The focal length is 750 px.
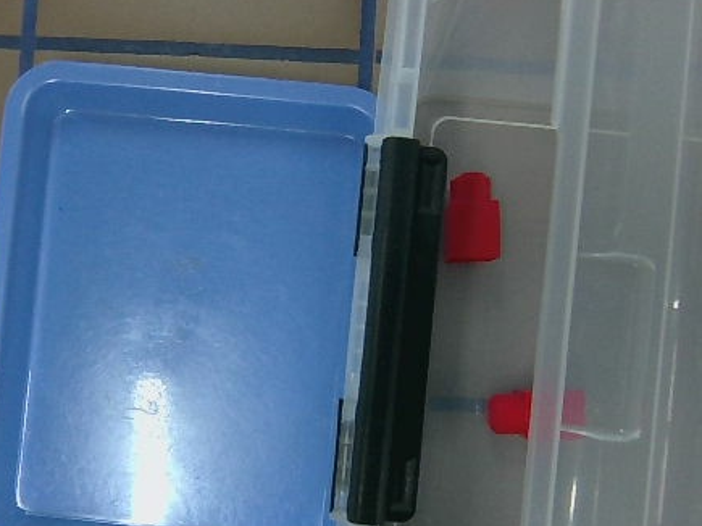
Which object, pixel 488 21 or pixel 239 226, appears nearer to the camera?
pixel 488 21

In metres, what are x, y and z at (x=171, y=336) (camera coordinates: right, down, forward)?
(-0.125, 0.051, 0.512)

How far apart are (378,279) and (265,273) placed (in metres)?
0.184

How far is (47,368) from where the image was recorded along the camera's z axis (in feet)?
1.657

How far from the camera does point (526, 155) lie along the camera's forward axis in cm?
53.6

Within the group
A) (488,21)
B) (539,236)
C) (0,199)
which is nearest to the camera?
(488,21)

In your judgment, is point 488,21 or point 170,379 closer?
point 488,21

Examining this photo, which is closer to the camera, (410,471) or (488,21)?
(410,471)

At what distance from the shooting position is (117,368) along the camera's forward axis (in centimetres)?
50.8

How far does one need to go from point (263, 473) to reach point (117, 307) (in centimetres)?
15.5

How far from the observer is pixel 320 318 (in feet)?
1.703

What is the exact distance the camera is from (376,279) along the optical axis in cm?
35.1

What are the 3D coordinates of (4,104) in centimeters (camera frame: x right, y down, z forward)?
(-24.7, -11.4, 52.4)

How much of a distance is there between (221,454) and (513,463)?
0.202 metres

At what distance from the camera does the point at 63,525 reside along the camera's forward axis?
0.491 m

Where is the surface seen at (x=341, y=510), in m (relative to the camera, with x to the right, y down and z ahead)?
(-0.004, 0.117, 0.348)

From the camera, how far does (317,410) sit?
513mm

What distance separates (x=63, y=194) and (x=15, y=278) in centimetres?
6.8

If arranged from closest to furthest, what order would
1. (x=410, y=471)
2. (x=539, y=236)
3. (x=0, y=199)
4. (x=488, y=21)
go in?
(x=410, y=471)
(x=488, y=21)
(x=0, y=199)
(x=539, y=236)

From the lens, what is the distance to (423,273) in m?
0.359

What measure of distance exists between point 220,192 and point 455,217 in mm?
163

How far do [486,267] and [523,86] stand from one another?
4.94 inches

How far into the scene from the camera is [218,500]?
1.652ft
